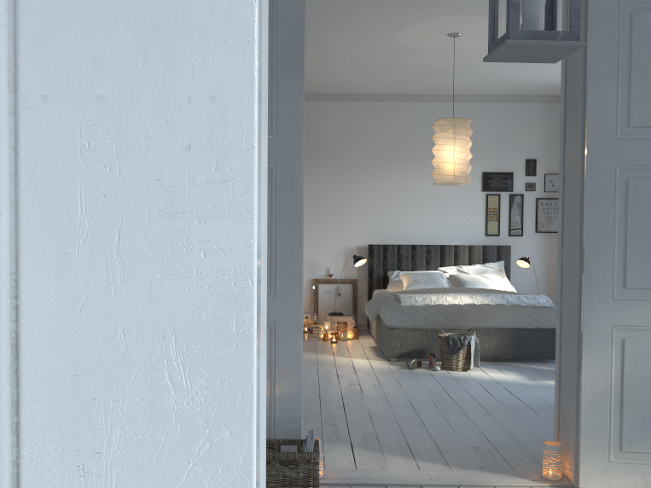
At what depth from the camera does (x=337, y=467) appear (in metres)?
3.77

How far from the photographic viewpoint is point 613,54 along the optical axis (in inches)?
134

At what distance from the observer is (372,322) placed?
848cm

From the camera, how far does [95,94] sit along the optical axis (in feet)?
1.26

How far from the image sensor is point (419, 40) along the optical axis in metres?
6.50

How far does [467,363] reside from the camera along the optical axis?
6504mm

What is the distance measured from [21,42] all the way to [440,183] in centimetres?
596

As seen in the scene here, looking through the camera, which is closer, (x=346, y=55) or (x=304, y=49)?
(x=304, y=49)

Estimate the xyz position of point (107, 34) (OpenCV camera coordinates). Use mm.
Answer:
(-110, -106, 384)

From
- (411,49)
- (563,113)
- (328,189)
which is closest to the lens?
(563,113)

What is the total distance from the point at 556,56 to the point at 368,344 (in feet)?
19.6

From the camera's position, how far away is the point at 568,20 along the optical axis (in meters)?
2.17

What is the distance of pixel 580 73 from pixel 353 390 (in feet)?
9.81

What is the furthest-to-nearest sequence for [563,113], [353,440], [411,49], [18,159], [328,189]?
1. [328,189]
2. [411,49]
3. [353,440]
4. [563,113]
5. [18,159]

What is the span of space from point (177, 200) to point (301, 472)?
2.90m

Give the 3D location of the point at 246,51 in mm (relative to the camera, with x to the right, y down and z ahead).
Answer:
(-40, -98, 386)

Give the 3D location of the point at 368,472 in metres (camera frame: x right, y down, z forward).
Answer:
(0.21, 1.11, 3.67)

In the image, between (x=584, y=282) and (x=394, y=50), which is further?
(x=394, y=50)

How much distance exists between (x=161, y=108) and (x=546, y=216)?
9.16 m

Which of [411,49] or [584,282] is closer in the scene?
[584,282]

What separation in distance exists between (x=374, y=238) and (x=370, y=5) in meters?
3.95

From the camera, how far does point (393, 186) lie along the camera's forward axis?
9.09 metres

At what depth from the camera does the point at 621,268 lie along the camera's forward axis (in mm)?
3428
